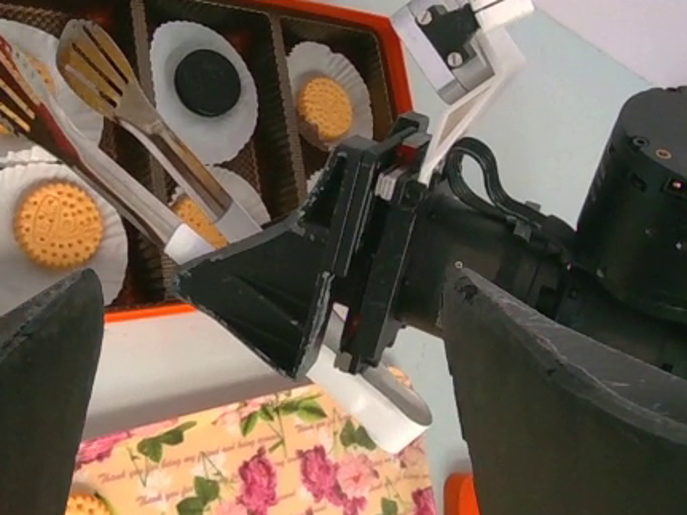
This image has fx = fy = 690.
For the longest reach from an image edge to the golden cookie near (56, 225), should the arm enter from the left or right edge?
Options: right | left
right
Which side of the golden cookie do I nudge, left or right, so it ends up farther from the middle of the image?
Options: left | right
right
